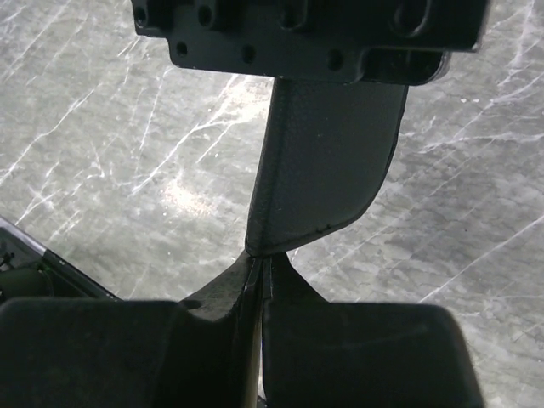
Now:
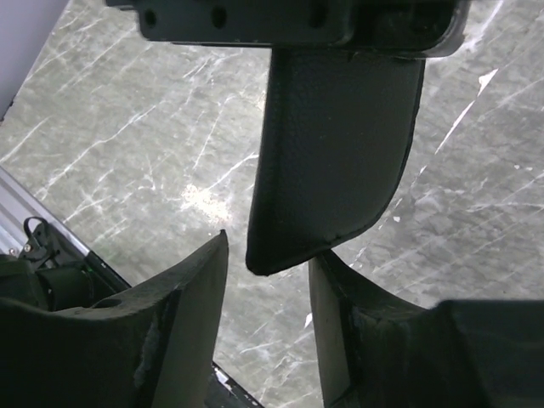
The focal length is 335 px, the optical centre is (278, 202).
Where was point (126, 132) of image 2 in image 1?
[67, 121]
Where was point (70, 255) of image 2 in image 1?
[25, 256]
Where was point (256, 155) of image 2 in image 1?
[201, 127]
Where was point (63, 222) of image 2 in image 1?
[15, 224]
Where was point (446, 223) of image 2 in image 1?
[400, 169]
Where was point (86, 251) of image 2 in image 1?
[42, 250]
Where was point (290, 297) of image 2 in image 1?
hidden
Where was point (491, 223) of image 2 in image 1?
[445, 162]
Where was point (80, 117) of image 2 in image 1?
[18, 112]
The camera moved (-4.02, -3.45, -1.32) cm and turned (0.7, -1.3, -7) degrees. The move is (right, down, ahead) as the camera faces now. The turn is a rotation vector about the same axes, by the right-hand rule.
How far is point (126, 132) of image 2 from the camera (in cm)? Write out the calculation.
Match in image 1: (67, 121)
Lens distortion: small
Without the rotation = (67, 121) rotated by (-0.7, 1.3, 7) degrees = (89, 102)
Shift in x = 89 − 126 = -37 px
Pixels from centre = 89 − 278 = -189 px
Depth = (focal length × move right − pixels from centre × move ahead) ÷ shift = (335 × (-4.02) − (-189) × (-1.32)) ÷ (-37) = (-1346.7 − 249.48) ÷ (-37) = -1596.18 ÷ (-37) = 43.1 cm
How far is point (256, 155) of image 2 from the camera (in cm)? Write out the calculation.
Match in image 1: (201, 127)
Lens distortion: small
Without the rotation = (201, 127) rotated by (-0.7, 1.3, 7) degrees = (219, 123)
Shift in x = 219 − 256 = -37 px
Pixels from centre = 219 − 278 = -59 px
Depth = (focal length × move right − pixels from centre × move ahead) ÷ shift = (335 × (-4.02) − (-59) × (-1.32)) ÷ (-37) = (-1346.7 − 77.88) ÷ (-37) = -1424.58 ÷ (-37) = 38.5 cm
